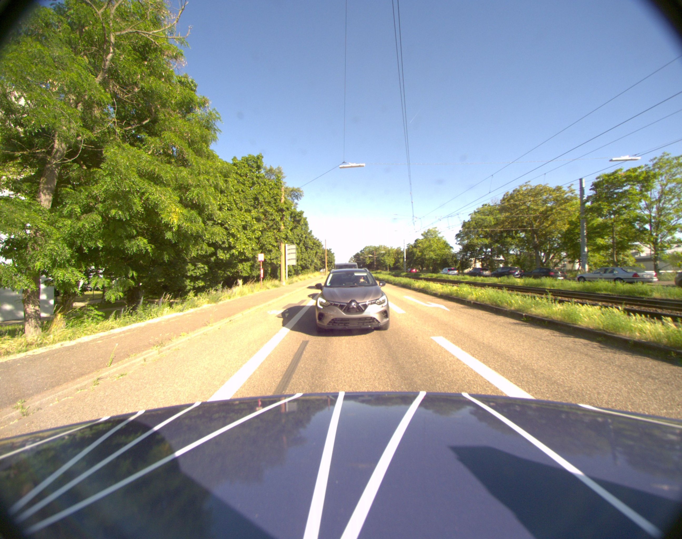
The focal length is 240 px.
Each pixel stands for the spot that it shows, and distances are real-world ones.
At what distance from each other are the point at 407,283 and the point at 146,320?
53.0ft

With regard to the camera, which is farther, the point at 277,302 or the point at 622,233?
the point at 622,233

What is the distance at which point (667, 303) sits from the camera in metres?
9.35

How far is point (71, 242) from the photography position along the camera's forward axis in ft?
20.1

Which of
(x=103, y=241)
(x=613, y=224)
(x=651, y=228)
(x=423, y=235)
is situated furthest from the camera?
(x=423, y=235)

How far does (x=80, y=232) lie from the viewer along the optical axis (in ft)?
18.9

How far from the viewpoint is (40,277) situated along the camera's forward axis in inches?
230

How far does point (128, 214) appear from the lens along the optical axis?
222 inches

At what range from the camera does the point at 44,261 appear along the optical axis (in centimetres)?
561

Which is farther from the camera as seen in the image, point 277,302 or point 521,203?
point 521,203

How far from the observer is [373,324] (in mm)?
5131

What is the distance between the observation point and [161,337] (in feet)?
20.7

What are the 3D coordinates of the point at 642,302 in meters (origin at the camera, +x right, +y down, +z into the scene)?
(12.62, 1.25, 10.07)

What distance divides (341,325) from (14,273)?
7.92 metres

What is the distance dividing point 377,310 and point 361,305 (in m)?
0.55

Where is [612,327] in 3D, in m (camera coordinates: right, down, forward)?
(5.09, 1.03, 4.51)

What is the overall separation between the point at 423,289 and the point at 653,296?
9419mm

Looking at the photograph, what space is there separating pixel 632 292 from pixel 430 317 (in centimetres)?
1105

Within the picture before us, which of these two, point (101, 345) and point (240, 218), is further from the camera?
point (240, 218)

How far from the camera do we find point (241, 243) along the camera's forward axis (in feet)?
42.5

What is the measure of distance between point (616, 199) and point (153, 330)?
37.6 meters

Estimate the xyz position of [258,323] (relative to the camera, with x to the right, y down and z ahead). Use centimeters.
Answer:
(-280, 171, 797)

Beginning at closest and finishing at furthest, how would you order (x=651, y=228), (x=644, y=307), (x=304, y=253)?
(x=644, y=307) < (x=651, y=228) < (x=304, y=253)
